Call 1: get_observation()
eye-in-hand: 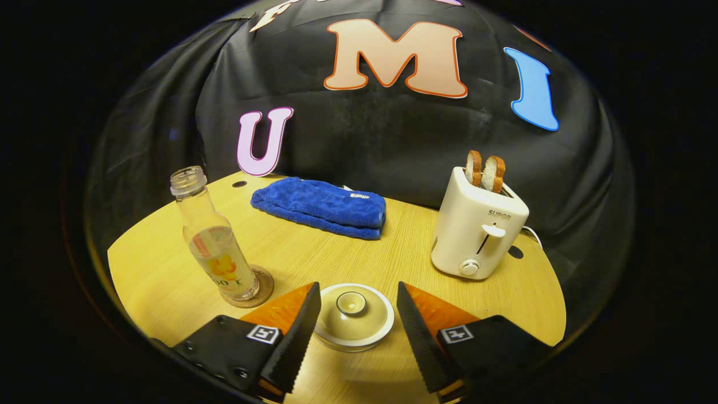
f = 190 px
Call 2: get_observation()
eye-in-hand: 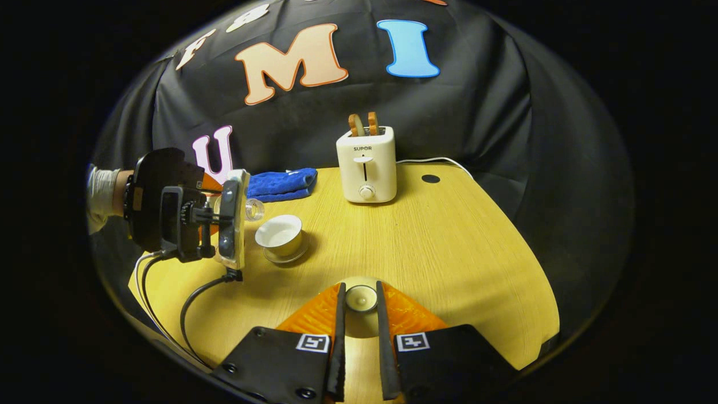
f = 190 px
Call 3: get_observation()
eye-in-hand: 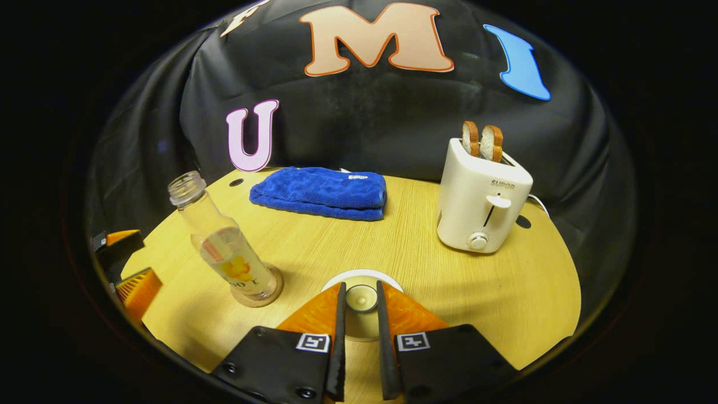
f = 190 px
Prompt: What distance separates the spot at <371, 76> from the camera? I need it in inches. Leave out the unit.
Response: 14.2

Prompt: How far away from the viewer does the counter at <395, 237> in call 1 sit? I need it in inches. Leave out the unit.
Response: 14.8

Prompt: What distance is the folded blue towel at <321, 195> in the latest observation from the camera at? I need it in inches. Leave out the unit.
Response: 15.5

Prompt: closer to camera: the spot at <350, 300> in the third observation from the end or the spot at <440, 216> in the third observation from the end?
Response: spot at <350, 300> in the third observation from the end

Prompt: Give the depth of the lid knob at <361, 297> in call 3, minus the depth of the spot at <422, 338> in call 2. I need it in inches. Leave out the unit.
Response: 2.6

